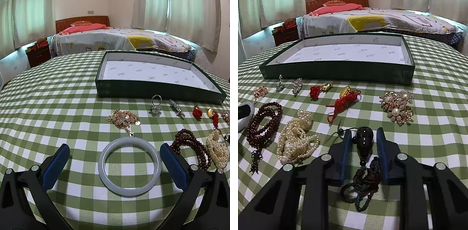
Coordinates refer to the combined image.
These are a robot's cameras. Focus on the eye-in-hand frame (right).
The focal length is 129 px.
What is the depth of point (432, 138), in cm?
12.1
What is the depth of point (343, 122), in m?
0.144
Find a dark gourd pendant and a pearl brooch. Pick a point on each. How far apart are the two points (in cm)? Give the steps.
Dark gourd pendant: at (365, 140), depth ≈ 11.4 cm
Pearl brooch: at (398, 107), depth ≈ 14.4 cm
Offset in the image plane ≈ 4.7 cm
Depth offset = 14.4 − 11.4 = 3.0 cm
Total distance = √(offset in the image plane² + depth offset²) = √(4.7² + 3.0²) = 5.6 cm
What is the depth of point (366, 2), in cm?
223.8
